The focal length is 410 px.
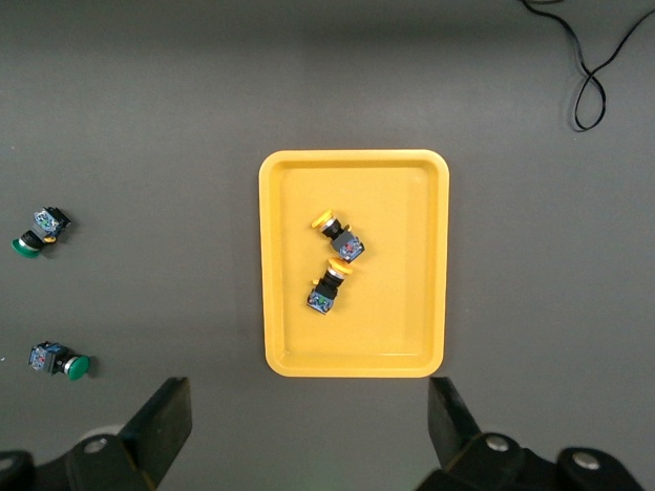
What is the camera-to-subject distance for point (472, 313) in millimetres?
615

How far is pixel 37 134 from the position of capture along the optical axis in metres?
0.611

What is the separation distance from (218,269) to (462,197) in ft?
1.249

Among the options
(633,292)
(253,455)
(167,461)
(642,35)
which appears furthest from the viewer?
(253,455)

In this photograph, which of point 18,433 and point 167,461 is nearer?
point 167,461

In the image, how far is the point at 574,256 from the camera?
0.596 metres

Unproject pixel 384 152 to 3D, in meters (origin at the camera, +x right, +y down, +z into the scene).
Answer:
(0.080, -0.129, 0.566)

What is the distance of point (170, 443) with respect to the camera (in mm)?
134

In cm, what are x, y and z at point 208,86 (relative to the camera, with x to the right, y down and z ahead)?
(-17.3, -23.1, 58.9)

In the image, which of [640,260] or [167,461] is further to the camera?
[640,260]

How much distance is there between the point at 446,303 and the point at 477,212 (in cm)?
14.4

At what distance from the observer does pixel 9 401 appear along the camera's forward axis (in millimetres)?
673

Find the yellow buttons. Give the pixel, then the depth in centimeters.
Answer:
(325, 289), 59.0 centimeters

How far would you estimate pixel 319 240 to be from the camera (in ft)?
2.001

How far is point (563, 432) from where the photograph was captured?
63.4 cm

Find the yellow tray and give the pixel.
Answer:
[399, 310]

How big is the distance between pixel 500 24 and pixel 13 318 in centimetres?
86.6

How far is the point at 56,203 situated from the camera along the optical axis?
0.624 m

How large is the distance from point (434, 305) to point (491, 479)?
20.58 inches
